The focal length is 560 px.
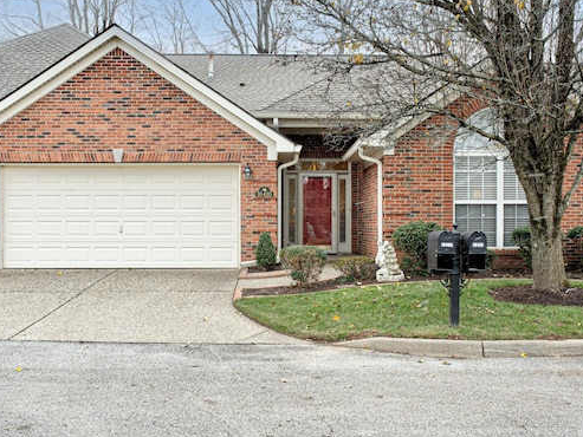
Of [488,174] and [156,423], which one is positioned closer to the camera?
[156,423]

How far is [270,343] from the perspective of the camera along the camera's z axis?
21.9 ft

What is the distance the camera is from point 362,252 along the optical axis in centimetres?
1442

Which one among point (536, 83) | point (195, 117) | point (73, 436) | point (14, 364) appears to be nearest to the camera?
point (73, 436)

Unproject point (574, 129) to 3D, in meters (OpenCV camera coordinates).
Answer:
(3.99, -1.26, 7.86)

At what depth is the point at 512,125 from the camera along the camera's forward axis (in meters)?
8.24

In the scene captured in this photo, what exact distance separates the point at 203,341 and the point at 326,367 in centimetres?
186

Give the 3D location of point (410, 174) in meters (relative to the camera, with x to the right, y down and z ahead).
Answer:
(2.48, -0.92, 11.58)

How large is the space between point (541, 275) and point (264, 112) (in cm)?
735

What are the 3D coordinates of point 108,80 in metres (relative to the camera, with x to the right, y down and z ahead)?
(-3.89, -2.92, 11.94)

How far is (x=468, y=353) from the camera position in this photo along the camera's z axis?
6.09m

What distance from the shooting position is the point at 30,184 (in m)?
12.1

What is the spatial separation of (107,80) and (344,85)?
5463 mm

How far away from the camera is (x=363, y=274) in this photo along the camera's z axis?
10.3 metres

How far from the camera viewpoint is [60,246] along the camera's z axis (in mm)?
12111

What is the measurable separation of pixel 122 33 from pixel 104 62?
0.71m

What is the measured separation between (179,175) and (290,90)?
452 cm

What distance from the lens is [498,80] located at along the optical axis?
25.7ft

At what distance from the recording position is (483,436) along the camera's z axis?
3798 mm

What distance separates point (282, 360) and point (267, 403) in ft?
4.53

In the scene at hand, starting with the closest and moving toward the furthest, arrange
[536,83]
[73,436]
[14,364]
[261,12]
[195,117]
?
1. [73,436]
2. [14,364]
3. [536,83]
4. [195,117]
5. [261,12]

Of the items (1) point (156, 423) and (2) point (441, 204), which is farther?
(2) point (441, 204)
